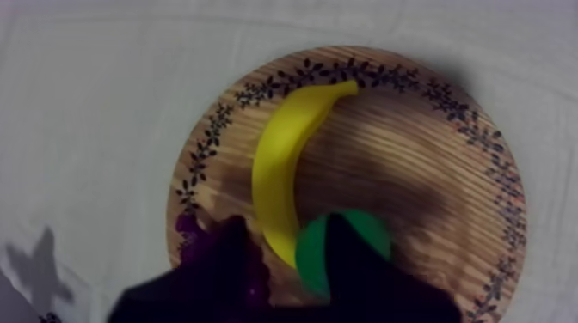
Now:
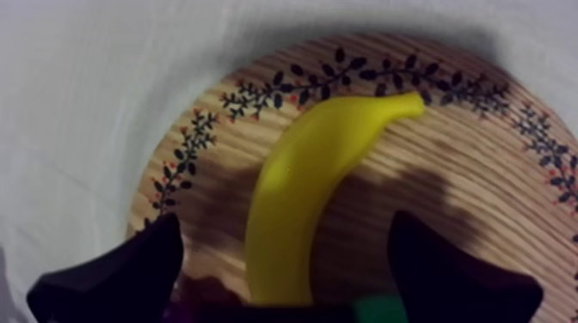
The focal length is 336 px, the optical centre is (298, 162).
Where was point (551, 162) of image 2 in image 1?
[456, 117]
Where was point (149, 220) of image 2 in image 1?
[186, 181]
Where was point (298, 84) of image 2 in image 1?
[282, 82]
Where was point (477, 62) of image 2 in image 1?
[394, 57]
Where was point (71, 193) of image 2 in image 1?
[123, 173]
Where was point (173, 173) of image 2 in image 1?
[204, 146]
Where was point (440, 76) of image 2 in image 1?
[370, 69]
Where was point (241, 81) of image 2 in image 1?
[247, 83]
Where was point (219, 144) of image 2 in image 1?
[235, 124]
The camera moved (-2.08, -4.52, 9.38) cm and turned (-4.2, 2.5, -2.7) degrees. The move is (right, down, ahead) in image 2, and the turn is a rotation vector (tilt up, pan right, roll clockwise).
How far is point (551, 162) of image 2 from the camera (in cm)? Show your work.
In image 1: (456, 117)
Lens distortion: too large to triangulate
Depth by eye ≈ 13.6 cm
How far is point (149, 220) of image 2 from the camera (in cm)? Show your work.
In image 1: (186, 181)
Lens distortion: too large to triangulate
Depth by eye ≈ 19.1 cm
